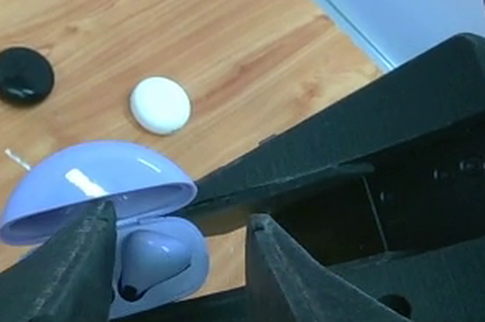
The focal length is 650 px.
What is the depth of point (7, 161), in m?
0.457
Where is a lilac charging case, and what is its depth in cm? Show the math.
Pixel: (147, 188)
Edges: (36, 166), (204, 281)
Span in the image = √((204 − 36)² + (281 − 166)²) = 204 px
True span ≈ 4.8 cm
Distance from the camera = focal length × true span ÷ span in the image = 650 × 4.8 ÷ 204 = 15.3 cm
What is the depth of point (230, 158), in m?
0.536
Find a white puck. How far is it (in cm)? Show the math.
Pixel: (158, 99)
Edges: (139, 84), (182, 127)
Span in the image = √((182 − 139)² + (127 − 84)²) = 61 px
True span ≈ 4.8 cm
Distance from the camera = focal length × true span ÷ span in the image = 650 × 4.8 ÷ 61 = 51.1 cm
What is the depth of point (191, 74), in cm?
56.4
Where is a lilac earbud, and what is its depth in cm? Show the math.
Pixel: (155, 255)
Edges: (132, 234), (161, 282)
Span in the image = √((161 − 132)² + (282 − 234)²) = 56 px
True span ≈ 1.3 cm
Distance from the camera = focal length × true span ÷ span in the image = 650 × 1.3 ÷ 56 = 15.1 cm
